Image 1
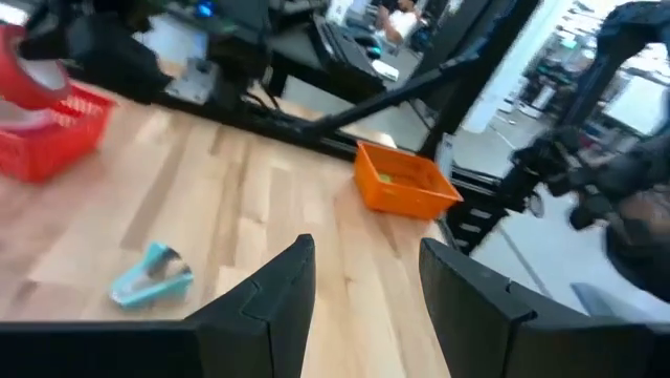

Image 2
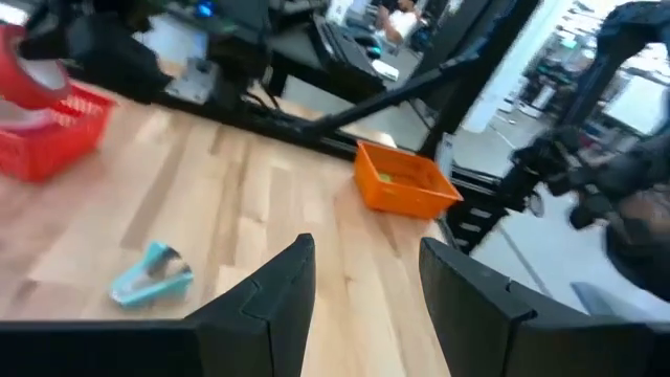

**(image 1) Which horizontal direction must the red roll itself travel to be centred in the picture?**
right

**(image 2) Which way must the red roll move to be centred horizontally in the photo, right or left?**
right

